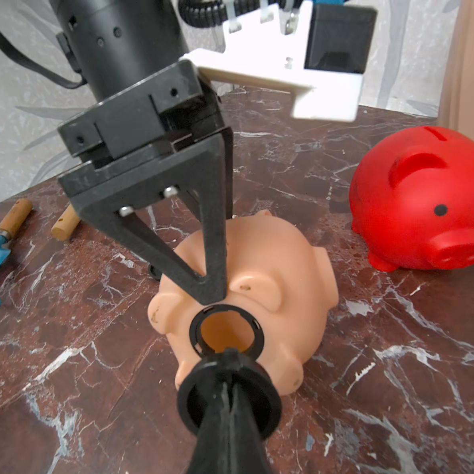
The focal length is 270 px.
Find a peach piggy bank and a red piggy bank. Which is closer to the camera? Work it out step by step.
Peach piggy bank: at (266, 265), depth ≈ 14.9 cm
Red piggy bank: at (431, 207), depth ≈ 18.4 cm
Compare the depths: 14.9 < 18.4
Answer: peach piggy bank
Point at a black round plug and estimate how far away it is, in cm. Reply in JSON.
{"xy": [195, 398], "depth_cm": 9.4}
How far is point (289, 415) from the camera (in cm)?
18.6
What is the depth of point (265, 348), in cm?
15.6
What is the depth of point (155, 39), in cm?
12.5
